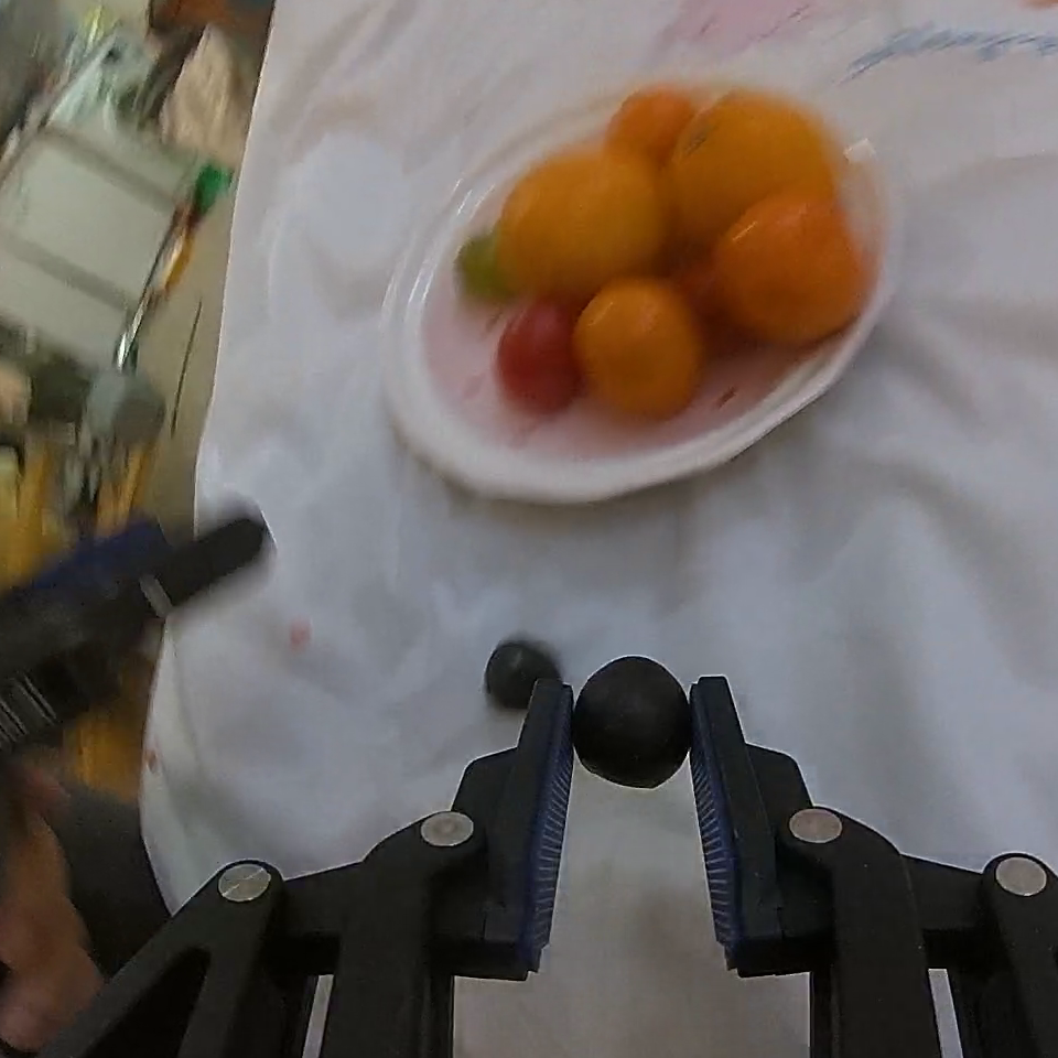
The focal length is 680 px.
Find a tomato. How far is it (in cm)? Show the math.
Pixel: (538, 369)
Edge pixels: (531, 302), (542, 412)
Apparent size = √((542 - 531)² + (412 - 302)²) = 111 px
True size ≈ 3.9 cm
Depth = focal length × true size / apparent size = 680 × 3.9 / 111 = 23.9 cm
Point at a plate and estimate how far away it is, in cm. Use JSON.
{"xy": [452, 413], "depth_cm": 24.3}
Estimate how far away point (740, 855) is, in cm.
7.2
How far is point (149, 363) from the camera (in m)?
1.74
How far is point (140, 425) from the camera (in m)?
1.50
